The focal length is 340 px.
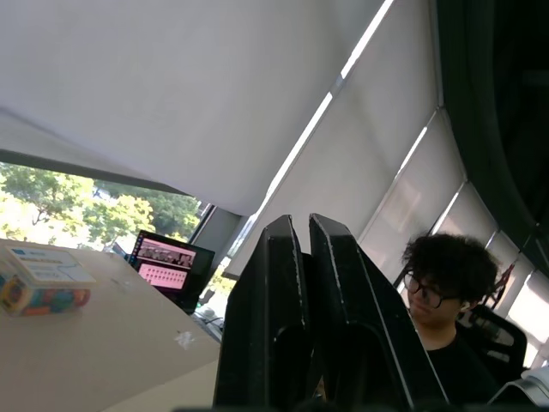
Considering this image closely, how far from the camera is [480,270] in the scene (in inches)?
32.07

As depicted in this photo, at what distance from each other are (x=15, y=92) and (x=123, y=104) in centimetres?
19.3

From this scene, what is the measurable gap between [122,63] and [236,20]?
314mm

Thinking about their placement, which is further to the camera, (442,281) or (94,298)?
(442,281)

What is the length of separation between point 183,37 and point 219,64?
119 millimetres

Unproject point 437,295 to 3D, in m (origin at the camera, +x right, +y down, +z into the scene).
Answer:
(0.399, 0.227, 0.824)

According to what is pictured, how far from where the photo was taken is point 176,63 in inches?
29.57

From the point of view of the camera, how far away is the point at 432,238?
858 millimetres

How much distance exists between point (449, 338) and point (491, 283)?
0.178m

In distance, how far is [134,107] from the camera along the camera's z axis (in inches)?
28.25

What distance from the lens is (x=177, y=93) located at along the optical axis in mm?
785

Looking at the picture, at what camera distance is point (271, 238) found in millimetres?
77

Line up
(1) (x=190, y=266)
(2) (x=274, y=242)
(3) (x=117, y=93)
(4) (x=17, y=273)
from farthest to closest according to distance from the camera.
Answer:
(1) (x=190, y=266), (3) (x=117, y=93), (4) (x=17, y=273), (2) (x=274, y=242)

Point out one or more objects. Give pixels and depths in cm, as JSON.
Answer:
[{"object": "person", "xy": [441, 292], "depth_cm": 82.2}]

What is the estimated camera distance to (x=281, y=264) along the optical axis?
2.66 inches

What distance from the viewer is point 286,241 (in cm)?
7.5

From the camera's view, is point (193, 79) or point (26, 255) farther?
point (193, 79)

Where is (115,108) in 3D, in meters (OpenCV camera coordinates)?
(-0.321, -0.190, 0.684)
